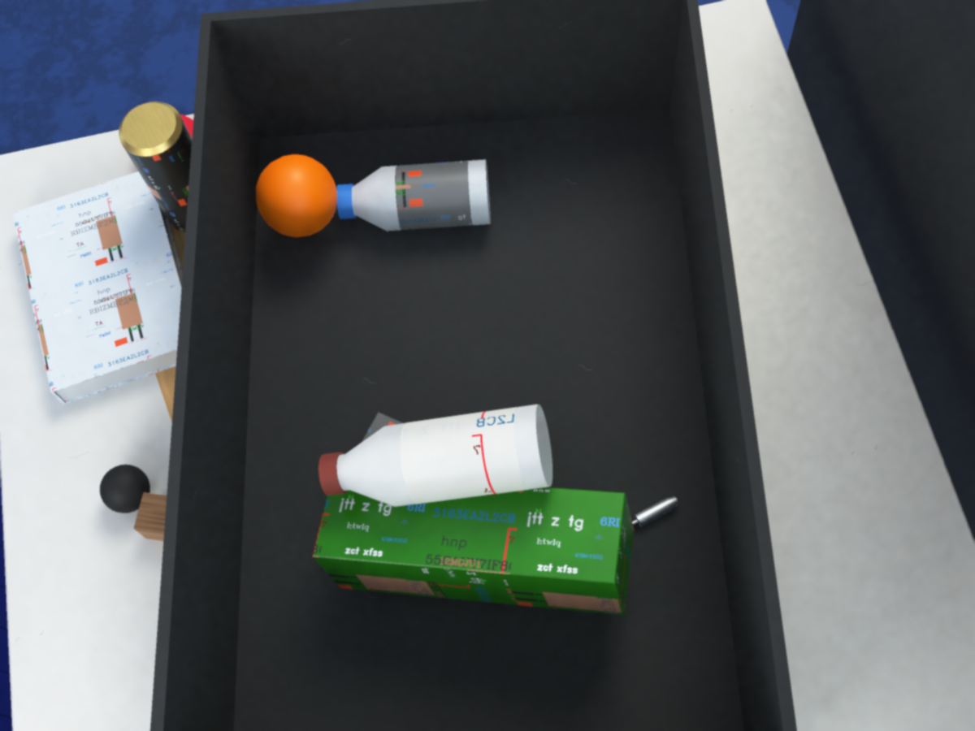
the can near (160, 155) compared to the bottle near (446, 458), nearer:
bottle
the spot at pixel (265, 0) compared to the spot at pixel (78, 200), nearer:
spot at pixel (78, 200)
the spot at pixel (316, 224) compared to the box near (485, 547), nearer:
box near (485, 547)
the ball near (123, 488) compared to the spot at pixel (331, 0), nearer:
ball near (123, 488)
